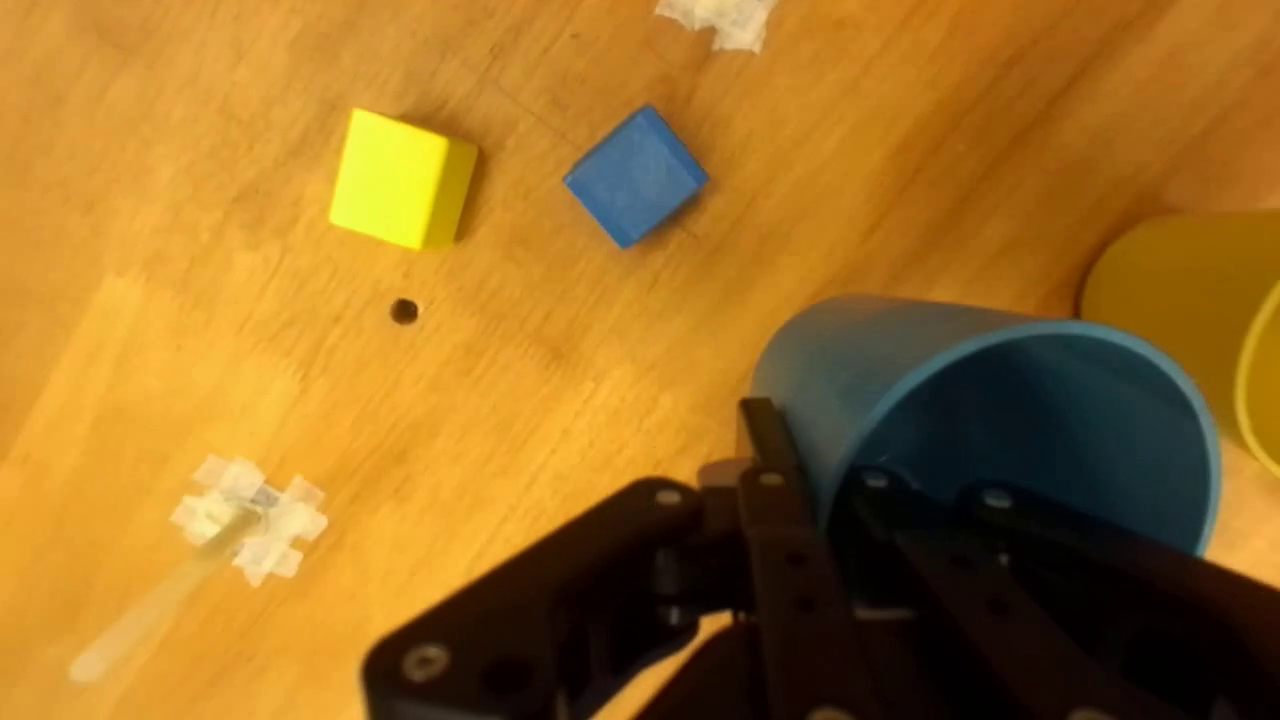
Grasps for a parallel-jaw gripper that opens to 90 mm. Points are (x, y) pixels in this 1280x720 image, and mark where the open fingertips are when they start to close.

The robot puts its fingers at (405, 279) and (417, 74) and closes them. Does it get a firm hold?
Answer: Yes

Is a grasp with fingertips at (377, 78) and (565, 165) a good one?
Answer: No

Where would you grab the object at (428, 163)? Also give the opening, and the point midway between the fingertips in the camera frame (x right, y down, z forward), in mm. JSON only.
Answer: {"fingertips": [[327, 150], [497, 207]], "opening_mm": 54, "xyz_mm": [-73, -58, 233]}

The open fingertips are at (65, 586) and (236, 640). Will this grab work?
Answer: Yes

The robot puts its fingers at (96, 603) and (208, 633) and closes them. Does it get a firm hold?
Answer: Yes

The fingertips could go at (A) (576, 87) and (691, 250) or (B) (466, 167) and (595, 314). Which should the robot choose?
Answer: A

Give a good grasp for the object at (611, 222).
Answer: [[567, 232], [700, 116]]

